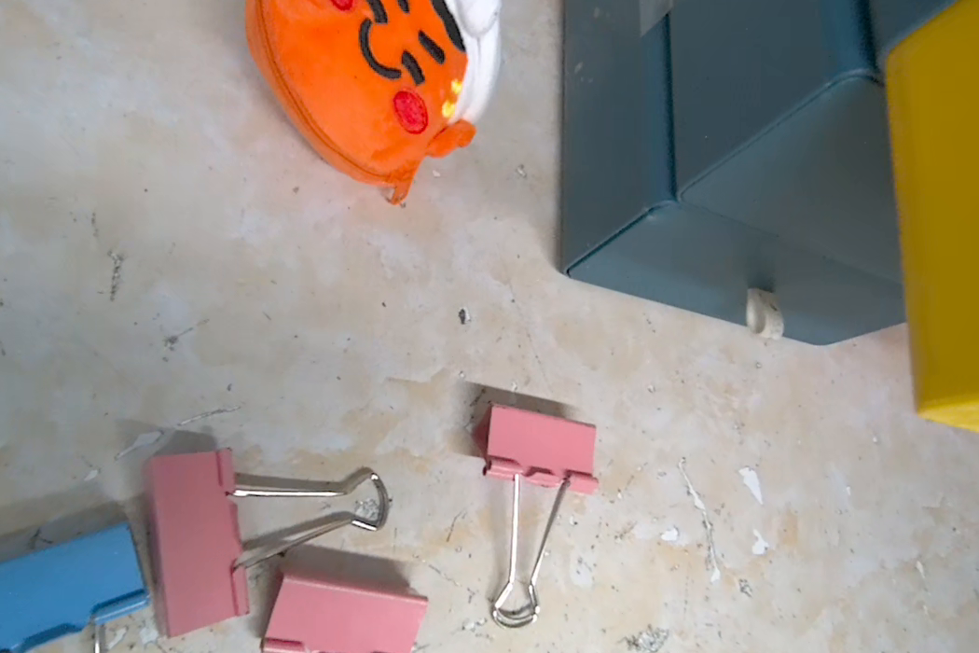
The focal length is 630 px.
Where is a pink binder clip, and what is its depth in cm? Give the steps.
Location: (201, 560)
Edges: (150, 547), (382, 524)
Apparent span = sqrt((382 - 150)**2 + (547 - 524)**2) = 233 px
Real span ~ 7.6 cm
Distance from the camera = focal length * real span / apparent span = 630 * 7.6 / 233 = 20.5 cm
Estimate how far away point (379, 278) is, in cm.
25.7
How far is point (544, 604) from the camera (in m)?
0.258
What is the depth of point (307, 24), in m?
0.208
